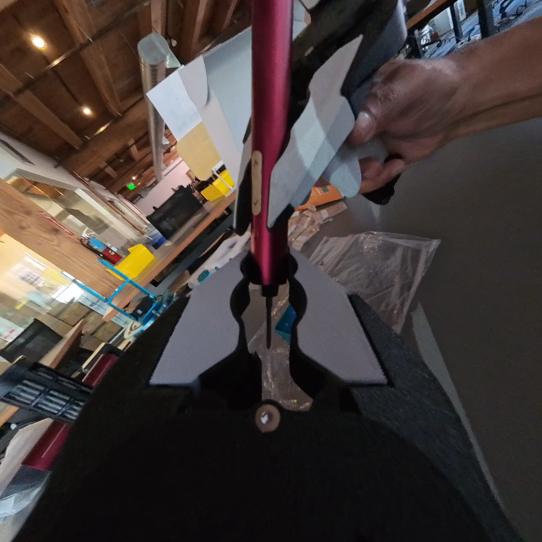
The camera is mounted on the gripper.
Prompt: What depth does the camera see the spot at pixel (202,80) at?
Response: I'd estimate 393 millimetres.

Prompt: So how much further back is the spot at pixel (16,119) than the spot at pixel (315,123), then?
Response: Depth difference is 3738 millimetres.

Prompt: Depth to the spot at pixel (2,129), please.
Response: The spot at pixel (2,129) sits about 3804 millimetres away.

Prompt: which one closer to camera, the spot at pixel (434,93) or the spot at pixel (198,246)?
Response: The spot at pixel (434,93) is the nearer one.

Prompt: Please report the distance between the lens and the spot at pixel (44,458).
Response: I'd say 386 millimetres.

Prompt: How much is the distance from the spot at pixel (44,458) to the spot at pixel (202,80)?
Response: Straight line: 701 millimetres.

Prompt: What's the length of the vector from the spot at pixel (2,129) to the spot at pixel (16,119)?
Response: That's roughly 282 millimetres.

